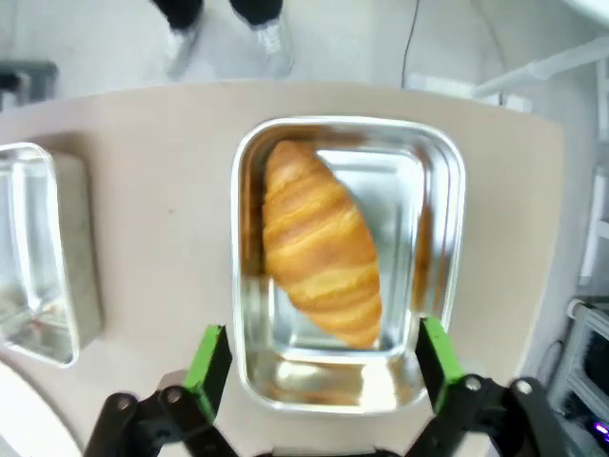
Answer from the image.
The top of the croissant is 5 cm above the table.
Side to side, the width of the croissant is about 7 cm.
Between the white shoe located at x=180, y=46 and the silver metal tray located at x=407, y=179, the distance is 108 cm.
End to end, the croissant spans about 12 cm.
